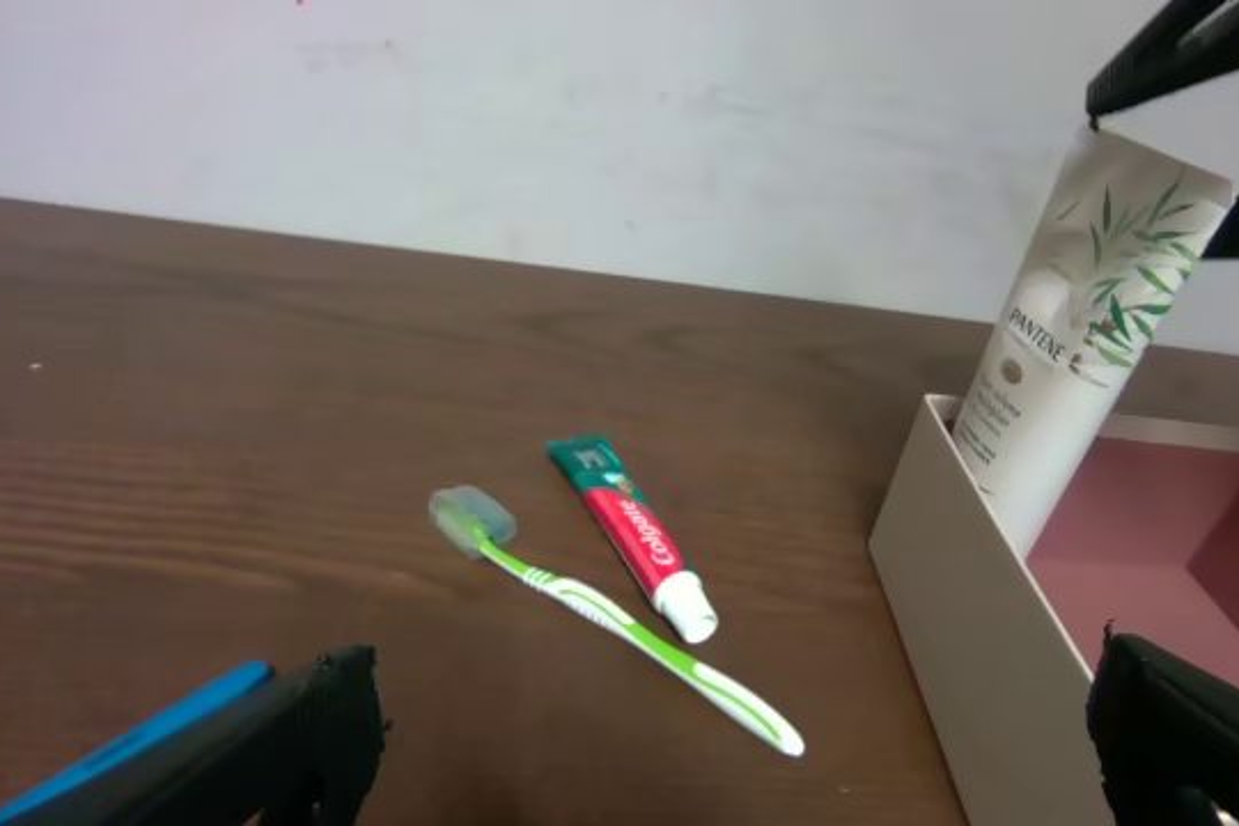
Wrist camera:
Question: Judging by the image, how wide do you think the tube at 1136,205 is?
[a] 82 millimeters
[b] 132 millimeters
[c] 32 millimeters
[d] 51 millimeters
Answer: d

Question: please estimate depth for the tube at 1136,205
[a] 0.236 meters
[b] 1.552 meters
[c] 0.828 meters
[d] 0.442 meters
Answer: a

